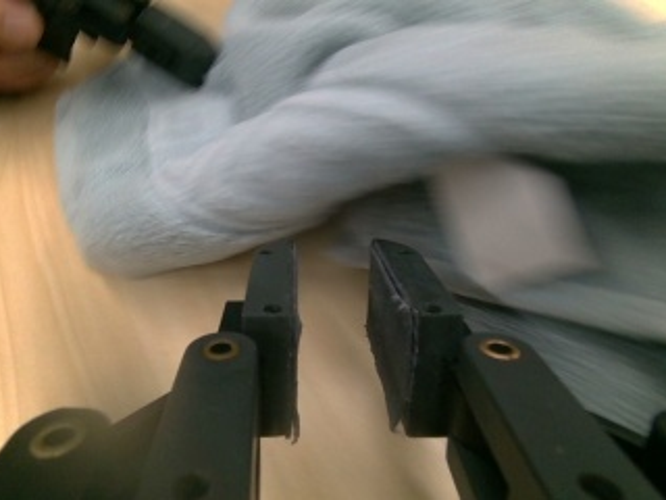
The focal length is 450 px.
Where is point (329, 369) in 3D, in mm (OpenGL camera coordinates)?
(-1, -41, -154)

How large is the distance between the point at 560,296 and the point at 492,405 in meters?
0.086

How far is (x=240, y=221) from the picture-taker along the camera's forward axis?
161mm

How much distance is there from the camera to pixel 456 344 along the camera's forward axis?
8.0cm

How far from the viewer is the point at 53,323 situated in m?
0.173

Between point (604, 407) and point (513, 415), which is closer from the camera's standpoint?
point (513, 415)

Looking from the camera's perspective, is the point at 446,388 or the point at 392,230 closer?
the point at 446,388

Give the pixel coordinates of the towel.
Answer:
(479,115)

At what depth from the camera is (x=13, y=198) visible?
0.217 m

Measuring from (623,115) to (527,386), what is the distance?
0.053m

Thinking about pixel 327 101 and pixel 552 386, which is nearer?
pixel 552 386

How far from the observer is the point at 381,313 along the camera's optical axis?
0.096 m

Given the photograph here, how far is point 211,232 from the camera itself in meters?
0.166

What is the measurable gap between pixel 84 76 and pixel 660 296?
307mm

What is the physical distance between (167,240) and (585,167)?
136mm

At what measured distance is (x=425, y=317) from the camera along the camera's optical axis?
78mm

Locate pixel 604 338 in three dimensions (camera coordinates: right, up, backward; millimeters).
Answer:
(70, -23, -124)

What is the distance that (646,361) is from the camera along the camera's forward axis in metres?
0.115
